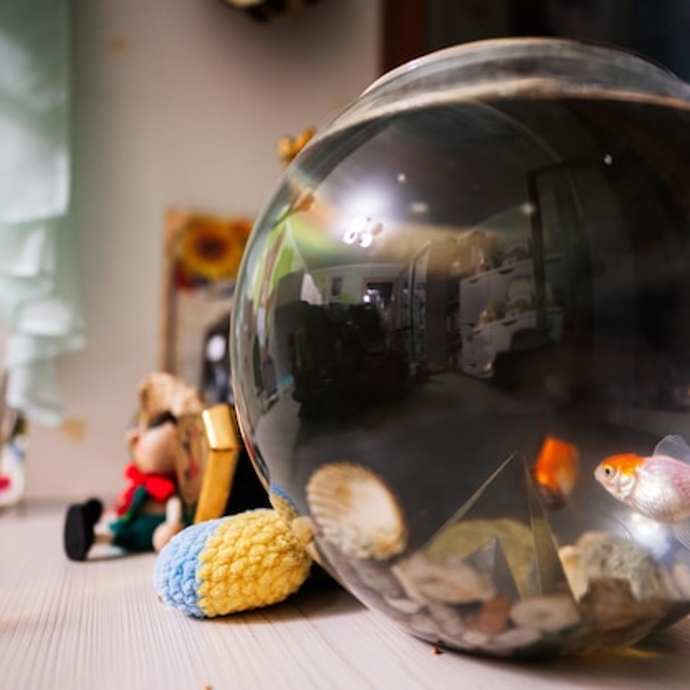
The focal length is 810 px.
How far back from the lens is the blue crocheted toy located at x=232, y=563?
Roughly 14.1in.
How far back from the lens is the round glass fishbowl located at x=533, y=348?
Roughly 9.8in.
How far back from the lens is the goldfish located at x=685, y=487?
Roughly 10.9in.
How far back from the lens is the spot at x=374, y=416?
Roughly 10.5in.
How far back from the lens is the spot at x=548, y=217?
Roughly 10.0in.
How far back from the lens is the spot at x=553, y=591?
Roughly 10.6in.
